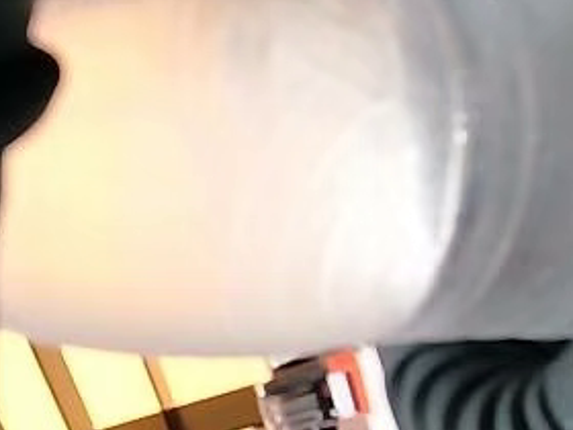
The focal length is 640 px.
**Question:** What's the distance from my viewpoint to the spot at pixel [318, 271] in inches? Reply in plain English.
**Answer:** From the viewpoint of this photo, the spot at pixel [318, 271] is 6.1 inches away.

**Question:** What's the distance from my viewpoint to the spot at pixel [430, 187] in inches? Reply in plain English.
**Answer:** From the viewpoint of this photo, the spot at pixel [430, 187] is 6.0 inches away.

**Question:** What's the distance from my viewpoint to the spot at pixel [508, 193] in inches? Reply in plain English.
**Answer:** From the viewpoint of this photo, the spot at pixel [508, 193] is 6.4 inches away.

**Question:** What's the distance from my viewpoint to the spot at pixel [222, 56] in inches? Reply in plain English.
**Answer:** From the viewpoint of this photo, the spot at pixel [222, 56] is 5.6 inches away.

**Question:** What's the distance from my viewpoint to the spot at pixel [312, 187] in inches? Reply in plain English.
**Answer:** From the viewpoint of this photo, the spot at pixel [312, 187] is 5.9 inches away.

